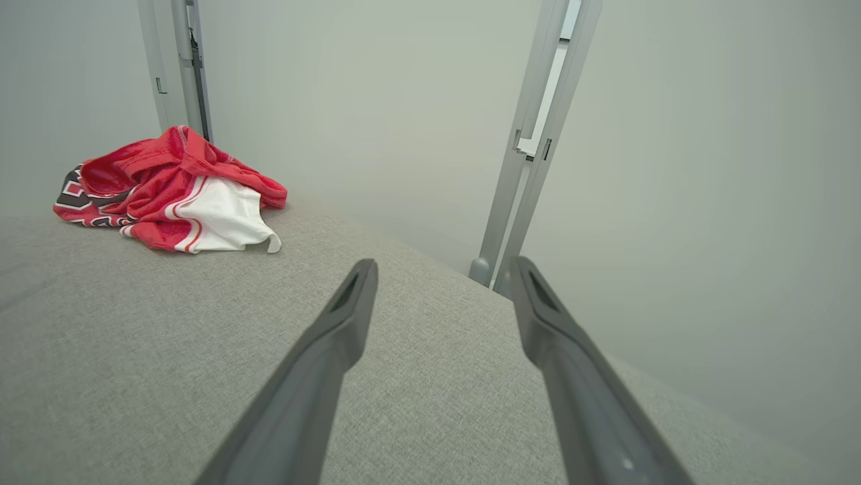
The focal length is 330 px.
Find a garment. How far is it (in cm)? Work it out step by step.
Location: (175, 192)
Edges: (86, 161), (261, 216)
Span in pixels = sqrt((261 - 86)^2 + (216 - 161)^2) = 183 px
Physical span: about 20.0 cm
Depth = focal length * physical span / span in pixels = 330 * 20.0 / 183 = 36.1 cm
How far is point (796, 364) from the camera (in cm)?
43.5
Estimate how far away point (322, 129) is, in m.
0.832
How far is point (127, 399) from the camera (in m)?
0.195
